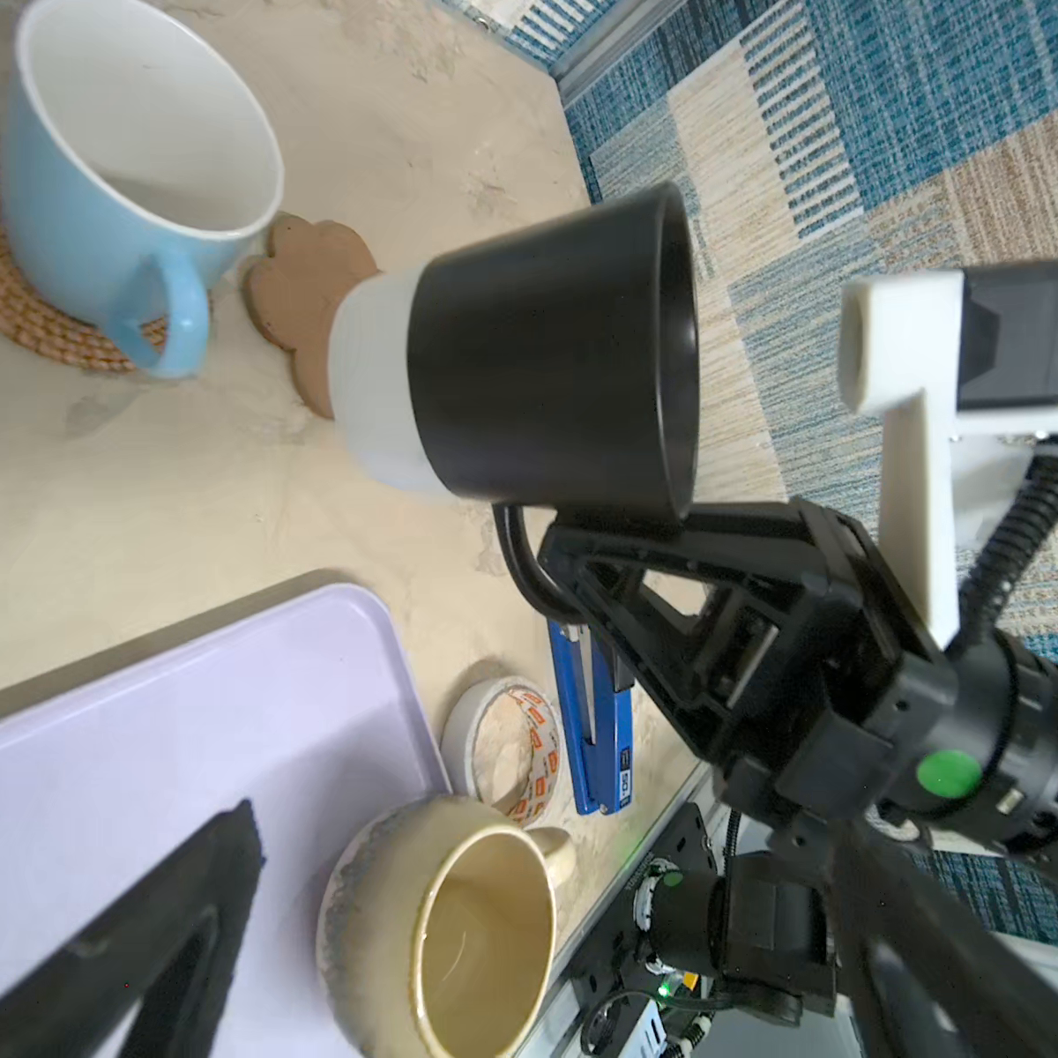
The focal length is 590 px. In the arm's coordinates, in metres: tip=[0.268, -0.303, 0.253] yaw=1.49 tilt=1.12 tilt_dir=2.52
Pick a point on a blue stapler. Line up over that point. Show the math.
Blue stapler: at (593, 692)
Where the gripper would land: (108, 819)
Offset right in the image ≈ 0.286 m
Offset up in the image ≈ 0.071 m
Image right, in the arm's axes = (cos(yaw), sin(yaw)) = (cos(1.49), sin(1.49)) = (0.081, 0.997)
Image up, in the arm's axes = (-sin(yaw), cos(yaw)) = (-0.997, 0.081)
Move = offset right × image right + offset up × image up = 0.286 × (0.081, 0.997) + 0.071 × (-0.997, 0.081) = (-0.048, 0.291) m
Goal = tip + move = (0.268, -0.303) + (-0.048, 0.291) = (0.220, -0.012) m
Length of the move = √((-0.048)² + 0.291²) = 0.295 m
Already lined up (within 0.02 m)? 0.295 ≥ 0.02, so no
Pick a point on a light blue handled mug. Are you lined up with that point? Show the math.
Light blue handled mug: at (182, 148)
Where the gripper would land: (108, 819)
Offset right in the image ≈ -0.052 m (measured in the arm's xy plane; from this camera angle, the point appears right of the landing spot)
Offset up in the image ≈ 0.248 m
Image right, in the arm's axes = (cos(yaw), sin(yaw)) = (cos(1.49), sin(1.49)) = (0.081, 0.997)
Image up, in the arm's axes = (-sin(yaw), cos(yaw)) = (-0.997, 0.081)
Move = offset right × image right + offset up × image up = -0.052 × (0.081, 0.997) + 0.248 × (-0.997, 0.081) = (-0.251, -0.032) m
Goal = tip + move = (0.268, -0.303) + (-0.251, -0.032) = (0.017, -0.335) m
Length of the move = √((-0.251)² + (-0.032)²) = 0.253 m
Lined up (within 0.02 m)? 0.253 ≥ 0.02, so no
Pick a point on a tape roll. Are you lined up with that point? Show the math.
Tape roll: at (511, 692)
Where the gripper would land: (108, 819)
Offset right in the image ≈ 0.219 m
Offset up in the image ≈ 0.067 m
Image right, in the arm's axes = (cos(yaw), sin(yaw)) = (cos(1.49), sin(1.49)) = (0.081, 0.997)
Image up, in the arm's axes = (-sin(yaw), cos(yaw)) = (-0.997, 0.081)
Move = offset right × image right + offset up × image up = 0.219 × (0.081, 0.997) + 0.067 × (-0.997, 0.081) = (-0.049, 0.224) m
Goal = tip + move = (0.268, -0.303) + (-0.049, 0.224) = (0.219, -0.079) m
Length of the move = √((-0.049)² + 0.224²) = 0.229 m
Lined up (within 0.02 m)? 0.229 ≥ 0.02, so no
